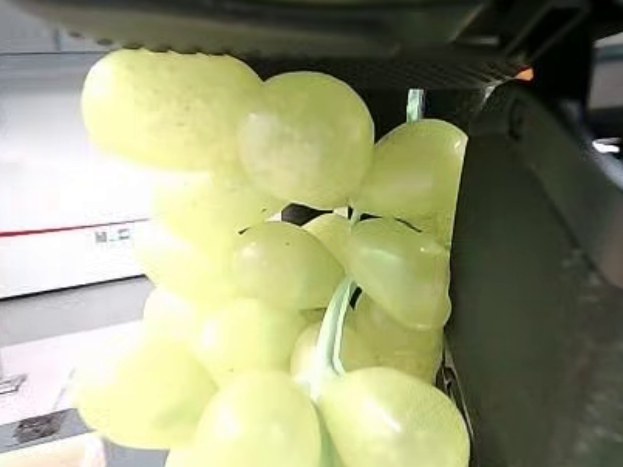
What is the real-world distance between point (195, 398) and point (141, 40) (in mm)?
65

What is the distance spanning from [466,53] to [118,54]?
2.04 inches

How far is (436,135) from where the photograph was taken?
8.6cm

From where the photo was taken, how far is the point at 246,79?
76 mm

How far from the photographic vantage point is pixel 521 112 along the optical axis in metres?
0.059

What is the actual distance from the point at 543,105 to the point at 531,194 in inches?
0.44

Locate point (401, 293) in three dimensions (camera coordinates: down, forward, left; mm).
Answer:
(11, 85, -17)

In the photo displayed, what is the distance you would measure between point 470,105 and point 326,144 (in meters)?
0.051

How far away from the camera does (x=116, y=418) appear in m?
0.087

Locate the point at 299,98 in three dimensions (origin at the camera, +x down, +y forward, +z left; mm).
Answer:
(-21, 74, 2)

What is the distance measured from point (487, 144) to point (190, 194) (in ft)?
0.178

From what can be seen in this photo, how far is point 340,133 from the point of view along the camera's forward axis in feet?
0.247

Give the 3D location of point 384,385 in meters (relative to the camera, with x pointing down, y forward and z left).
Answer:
(0.025, 0.078, -0.012)

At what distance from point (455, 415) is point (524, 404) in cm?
1.3

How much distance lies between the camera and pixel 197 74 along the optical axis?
0.240 feet

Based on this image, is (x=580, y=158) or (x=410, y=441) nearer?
(x=580, y=158)

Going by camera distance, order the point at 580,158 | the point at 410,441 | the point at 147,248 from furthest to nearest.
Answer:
the point at 147,248
the point at 410,441
the point at 580,158

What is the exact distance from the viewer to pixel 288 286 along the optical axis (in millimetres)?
93

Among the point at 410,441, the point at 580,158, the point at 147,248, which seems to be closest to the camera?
the point at 580,158

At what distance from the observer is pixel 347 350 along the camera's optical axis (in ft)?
0.295

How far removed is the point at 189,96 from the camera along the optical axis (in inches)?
2.91

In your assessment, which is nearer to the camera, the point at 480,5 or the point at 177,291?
the point at 480,5
